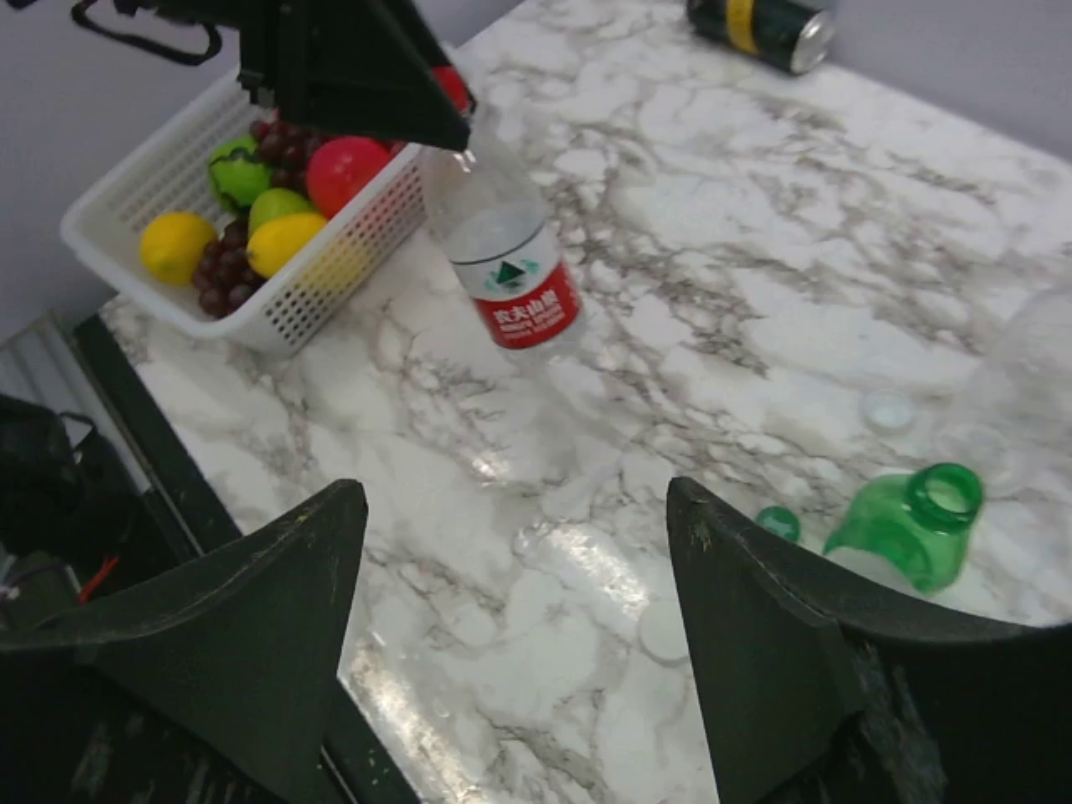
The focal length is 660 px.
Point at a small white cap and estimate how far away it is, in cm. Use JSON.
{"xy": [660, 628], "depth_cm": 42.2}
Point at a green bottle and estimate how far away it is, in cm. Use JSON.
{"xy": [913, 520], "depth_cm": 30.2}
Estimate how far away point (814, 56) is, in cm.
63.7
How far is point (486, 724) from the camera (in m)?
0.421
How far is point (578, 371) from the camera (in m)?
0.534
